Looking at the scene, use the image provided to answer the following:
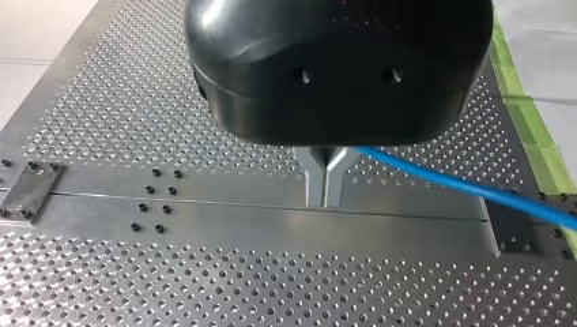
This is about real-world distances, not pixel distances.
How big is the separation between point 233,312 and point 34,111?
47.2 centimetres

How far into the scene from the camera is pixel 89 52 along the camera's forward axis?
0.762 m

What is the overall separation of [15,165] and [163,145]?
0.662 feet

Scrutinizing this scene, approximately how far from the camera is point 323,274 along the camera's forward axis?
481 mm

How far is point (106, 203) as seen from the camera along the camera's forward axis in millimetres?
540

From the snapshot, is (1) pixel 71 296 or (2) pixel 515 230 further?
(2) pixel 515 230

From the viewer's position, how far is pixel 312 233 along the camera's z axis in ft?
1.698

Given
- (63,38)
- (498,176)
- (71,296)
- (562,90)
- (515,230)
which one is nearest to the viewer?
(71,296)

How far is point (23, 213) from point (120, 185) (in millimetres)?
117

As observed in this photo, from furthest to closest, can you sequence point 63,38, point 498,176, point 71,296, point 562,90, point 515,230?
point 63,38, point 562,90, point 498,176, point 515,230, point 71,296

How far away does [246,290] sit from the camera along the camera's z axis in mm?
466

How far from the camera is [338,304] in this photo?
0.458 m

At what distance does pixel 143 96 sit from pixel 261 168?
0.255m

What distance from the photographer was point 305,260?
49.3 cm

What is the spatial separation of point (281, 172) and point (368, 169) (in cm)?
12.4

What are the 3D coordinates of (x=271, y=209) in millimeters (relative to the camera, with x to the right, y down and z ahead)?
(-28, 43, 540)

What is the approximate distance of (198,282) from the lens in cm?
47.2

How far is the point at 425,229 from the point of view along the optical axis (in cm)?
52.5

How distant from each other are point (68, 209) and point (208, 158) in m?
0.190

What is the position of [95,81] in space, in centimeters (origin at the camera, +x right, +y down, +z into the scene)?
(-33.5, -16.2, 70.6)

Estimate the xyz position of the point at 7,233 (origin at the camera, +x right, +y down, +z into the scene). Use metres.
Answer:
(-0.351, 0.070, 0.509)

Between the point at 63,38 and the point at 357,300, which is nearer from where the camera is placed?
the point at 357,300

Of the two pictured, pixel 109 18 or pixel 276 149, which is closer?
pixel 276 149
